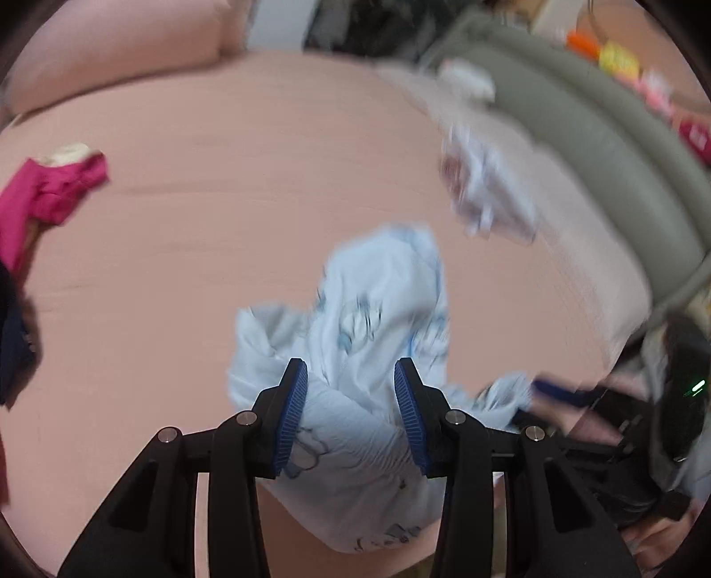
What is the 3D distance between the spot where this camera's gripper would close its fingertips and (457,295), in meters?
0.143

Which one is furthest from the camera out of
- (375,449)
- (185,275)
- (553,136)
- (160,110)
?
(553,136)

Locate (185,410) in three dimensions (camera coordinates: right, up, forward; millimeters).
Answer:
(-92, -63, 123)

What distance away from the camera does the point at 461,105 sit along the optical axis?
1.940 ft

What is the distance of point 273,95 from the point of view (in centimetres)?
34.3

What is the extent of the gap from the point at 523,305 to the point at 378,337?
220 mm

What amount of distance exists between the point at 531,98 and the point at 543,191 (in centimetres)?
57.0

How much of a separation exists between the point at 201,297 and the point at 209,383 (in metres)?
0.057

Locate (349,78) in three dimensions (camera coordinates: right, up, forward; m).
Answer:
(-0.003, 0.521, 0.503)

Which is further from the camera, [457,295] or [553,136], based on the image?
[553,136]

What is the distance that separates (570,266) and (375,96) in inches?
19.95

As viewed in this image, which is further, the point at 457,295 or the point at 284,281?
the point at 457,295

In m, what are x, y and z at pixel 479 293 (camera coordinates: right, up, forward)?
(0.123, 0.003, 0.242)

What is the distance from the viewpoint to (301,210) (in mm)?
224

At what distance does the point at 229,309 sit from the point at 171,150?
211 mm

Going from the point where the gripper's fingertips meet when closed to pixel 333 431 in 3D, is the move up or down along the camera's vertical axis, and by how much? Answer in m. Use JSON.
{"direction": "down", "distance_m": 0.021}

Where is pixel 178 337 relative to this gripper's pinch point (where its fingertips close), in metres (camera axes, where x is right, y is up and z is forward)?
(-0.104, 0.010, 0.011)

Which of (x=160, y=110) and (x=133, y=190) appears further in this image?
(x=160, y=110)

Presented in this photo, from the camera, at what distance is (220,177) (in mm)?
217

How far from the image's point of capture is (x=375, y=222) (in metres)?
0.244

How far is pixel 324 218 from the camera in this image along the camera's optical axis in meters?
0.227

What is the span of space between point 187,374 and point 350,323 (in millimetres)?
99

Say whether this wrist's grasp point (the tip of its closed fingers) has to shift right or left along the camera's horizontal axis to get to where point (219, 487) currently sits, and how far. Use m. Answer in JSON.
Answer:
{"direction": "left", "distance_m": 0.029}

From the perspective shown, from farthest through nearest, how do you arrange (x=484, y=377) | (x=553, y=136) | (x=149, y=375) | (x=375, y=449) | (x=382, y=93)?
(x=553, y=136) > (x=382, y=93) > (x=484, y=377) > (x=149, y=375) > (x=375, y=449)

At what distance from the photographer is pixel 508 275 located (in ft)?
0.902

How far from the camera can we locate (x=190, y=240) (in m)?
0.176

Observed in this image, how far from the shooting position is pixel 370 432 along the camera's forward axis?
0.106 meters
